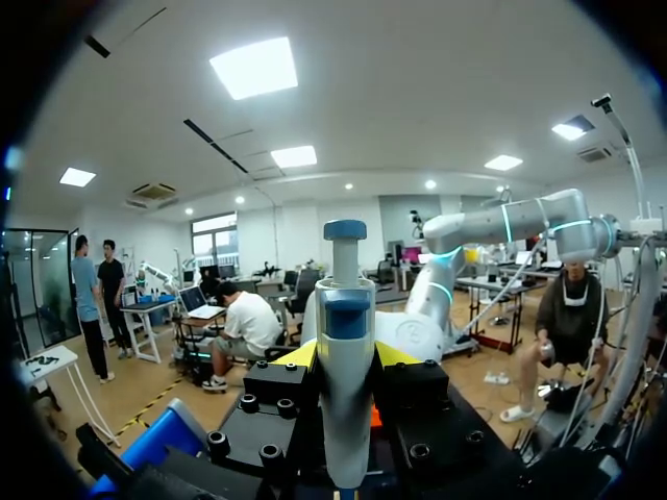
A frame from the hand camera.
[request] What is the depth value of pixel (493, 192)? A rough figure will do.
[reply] 519 centimeters
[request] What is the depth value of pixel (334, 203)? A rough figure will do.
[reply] 529 centimeters
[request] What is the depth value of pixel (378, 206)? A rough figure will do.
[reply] 535 centimeters
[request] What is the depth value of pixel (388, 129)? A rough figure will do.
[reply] 239 centimeters
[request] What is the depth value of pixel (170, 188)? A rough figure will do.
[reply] 285 centimeters
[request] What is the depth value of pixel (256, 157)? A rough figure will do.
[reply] 276 centimeters
